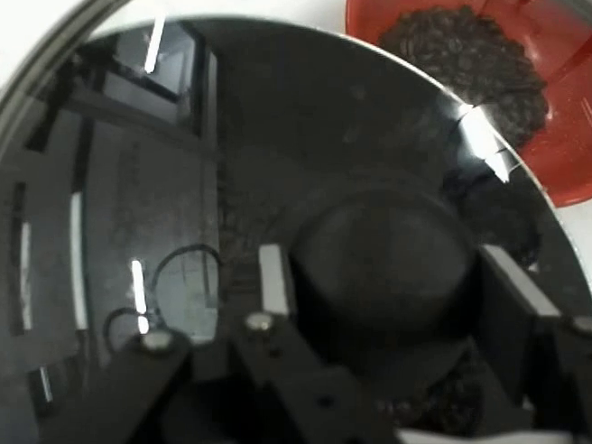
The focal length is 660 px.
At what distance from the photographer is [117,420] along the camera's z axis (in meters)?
0.096

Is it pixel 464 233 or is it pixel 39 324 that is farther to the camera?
pixel 39 324

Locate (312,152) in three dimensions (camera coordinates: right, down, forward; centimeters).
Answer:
(0.5, -2.3, 22.0)

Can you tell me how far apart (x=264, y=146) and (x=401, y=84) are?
5.0cm

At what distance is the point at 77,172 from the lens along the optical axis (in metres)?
0.215

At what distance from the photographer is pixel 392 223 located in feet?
0.539

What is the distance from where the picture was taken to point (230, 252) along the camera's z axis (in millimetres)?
211

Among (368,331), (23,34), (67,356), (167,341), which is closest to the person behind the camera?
(167,341)

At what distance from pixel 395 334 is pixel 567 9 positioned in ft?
0.469

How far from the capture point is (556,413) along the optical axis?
0.123 meters

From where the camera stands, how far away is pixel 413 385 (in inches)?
6.33

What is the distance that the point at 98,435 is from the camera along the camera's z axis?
9.3cm

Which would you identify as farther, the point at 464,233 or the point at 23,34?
the point at 23,34

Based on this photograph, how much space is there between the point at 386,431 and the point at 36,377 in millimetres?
146

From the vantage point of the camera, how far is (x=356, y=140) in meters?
0.221

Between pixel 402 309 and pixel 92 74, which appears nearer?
pixel 402 309

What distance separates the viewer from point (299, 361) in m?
0.113

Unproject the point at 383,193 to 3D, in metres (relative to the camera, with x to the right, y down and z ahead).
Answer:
(0.022, -0.007, 0.170)

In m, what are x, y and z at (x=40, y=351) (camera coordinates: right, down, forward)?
(-0.081, 0.041, 0.204)

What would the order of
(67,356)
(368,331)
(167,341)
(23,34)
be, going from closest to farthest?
(167,341), (368,331), (67,356), (23,34)

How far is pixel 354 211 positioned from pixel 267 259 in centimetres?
2.6

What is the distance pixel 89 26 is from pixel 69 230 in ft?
0.227

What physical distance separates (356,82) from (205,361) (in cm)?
13.3
